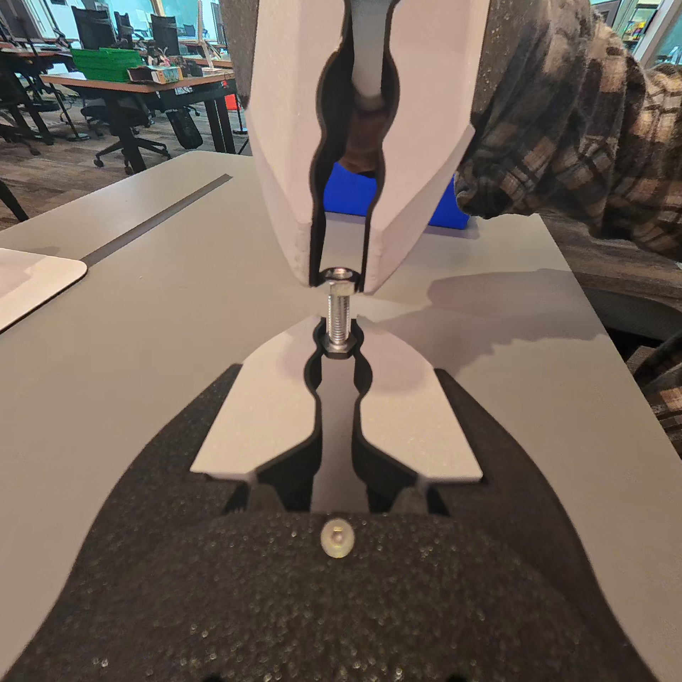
real distance the nut at 339,276 to the blue bin at 444,214 ... 41.0 centimeters
depth of the bolt at 339,319 ... 10.4 centimeters
the blue bin at 444,214 distance from lens ... 43.1 centimeters
the plaid sleeve at 575,147 range from camera ... 19.1 centimeters
depth to the nut at 339,276 ... 9.3 centimeters
dist the plaid sleeve at 575,147 to the bolt at 339,319 ... 21.7 centimeters
